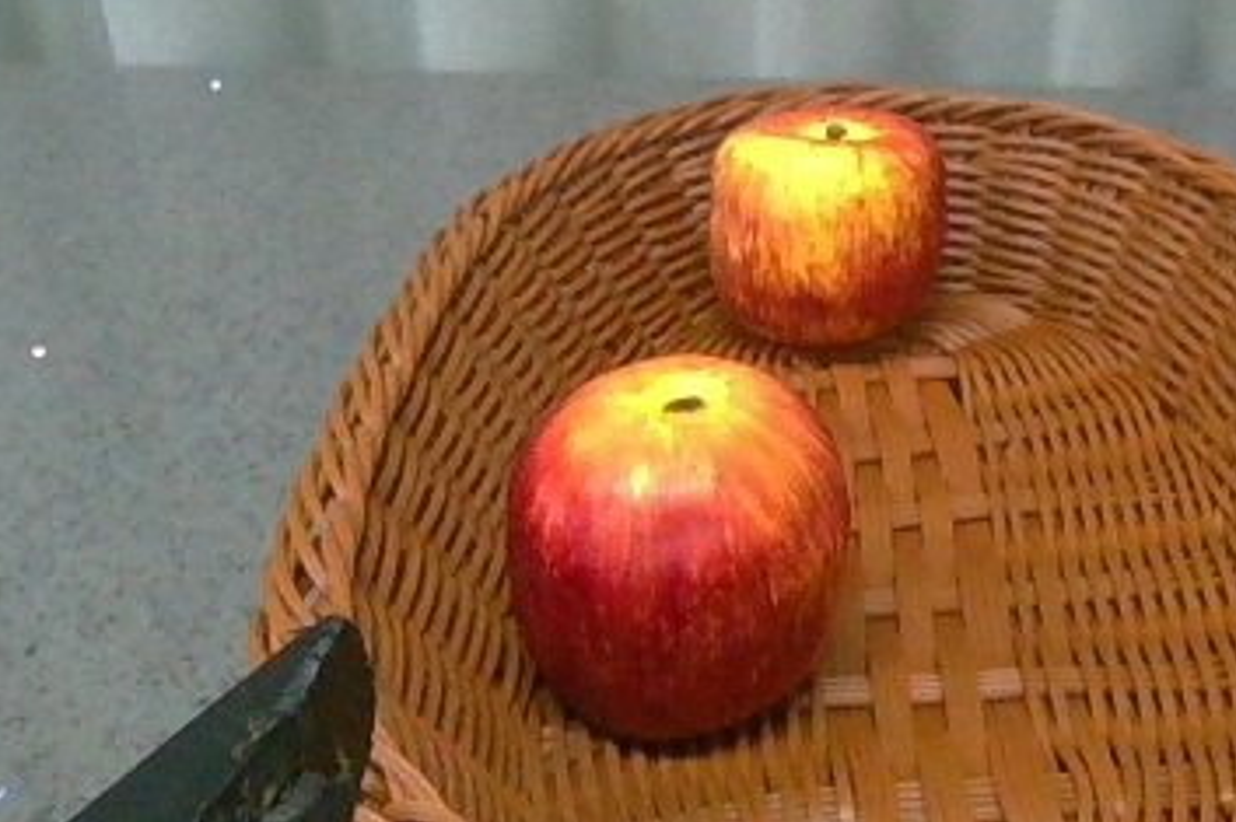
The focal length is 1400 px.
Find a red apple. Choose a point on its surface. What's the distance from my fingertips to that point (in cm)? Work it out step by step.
Where the fingertips would meet: pixel (930, 640), depth ≈ 10.2 cm
Red apple: pixel (828, 201), depth ≈ 37.7 cm
Ahead = object depth - fingertip depth = 37.7 - 10.2 = 27.5 cm
Right of the fingertips ≈ -0.3 cm
Down from the fingertips ≈ -6.0 cm
Total distance = √(ahead² + right² + down²) = √(27.5² + (-0.3)² + (-6.0)²) = 28.1 cm
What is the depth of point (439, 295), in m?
0.34
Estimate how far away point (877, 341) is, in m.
0.42
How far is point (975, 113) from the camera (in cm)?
44.2
